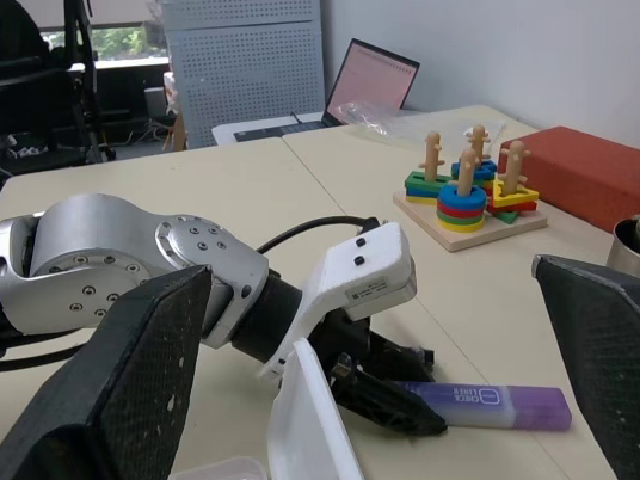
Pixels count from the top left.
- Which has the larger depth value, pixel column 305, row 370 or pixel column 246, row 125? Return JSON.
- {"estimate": "pixel column 246, row 125"}
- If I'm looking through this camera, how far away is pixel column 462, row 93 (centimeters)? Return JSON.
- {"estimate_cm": 92.6}
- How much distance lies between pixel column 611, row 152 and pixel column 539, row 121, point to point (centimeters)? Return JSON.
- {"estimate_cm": 24.2}
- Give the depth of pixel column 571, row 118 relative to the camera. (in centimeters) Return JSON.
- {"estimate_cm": 69.9}
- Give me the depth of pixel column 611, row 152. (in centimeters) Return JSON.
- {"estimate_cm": 53.7}
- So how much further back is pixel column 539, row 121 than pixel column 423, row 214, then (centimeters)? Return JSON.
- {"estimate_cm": 25.3}
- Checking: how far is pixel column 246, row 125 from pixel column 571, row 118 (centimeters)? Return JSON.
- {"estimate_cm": 87.4}
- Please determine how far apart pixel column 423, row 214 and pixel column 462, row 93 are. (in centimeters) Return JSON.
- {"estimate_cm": 52.7}
